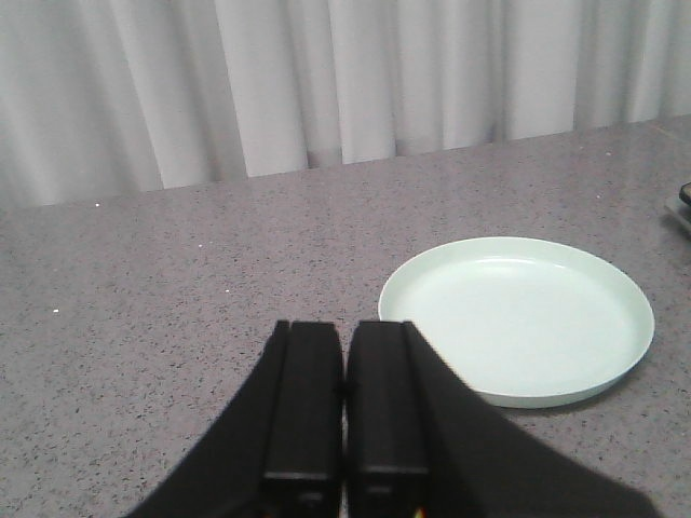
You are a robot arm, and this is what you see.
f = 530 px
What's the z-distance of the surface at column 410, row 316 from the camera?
Somewhere near 40.4cm.
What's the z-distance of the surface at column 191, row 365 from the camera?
Somewhere near 39.3cm.
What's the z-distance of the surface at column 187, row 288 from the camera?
Somewhere near 48.7cm.
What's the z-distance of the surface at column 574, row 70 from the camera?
Somewhere near 68.7cm.
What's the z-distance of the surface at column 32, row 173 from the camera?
Somewhere near 71.2cm.
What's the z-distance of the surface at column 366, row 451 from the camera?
Somewhere near 7.8cm.
